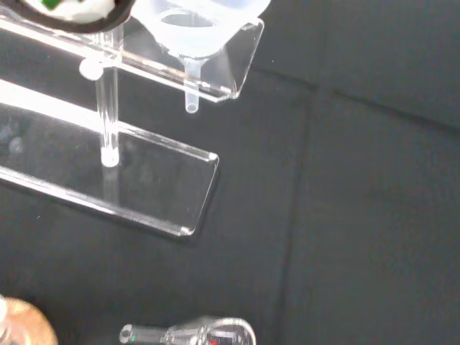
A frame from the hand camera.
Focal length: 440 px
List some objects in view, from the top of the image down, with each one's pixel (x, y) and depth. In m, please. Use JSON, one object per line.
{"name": "clear acrylic stand", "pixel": [50, 145], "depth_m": 0.426}
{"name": "round wooden object", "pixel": [39, 330], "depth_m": 0.319}

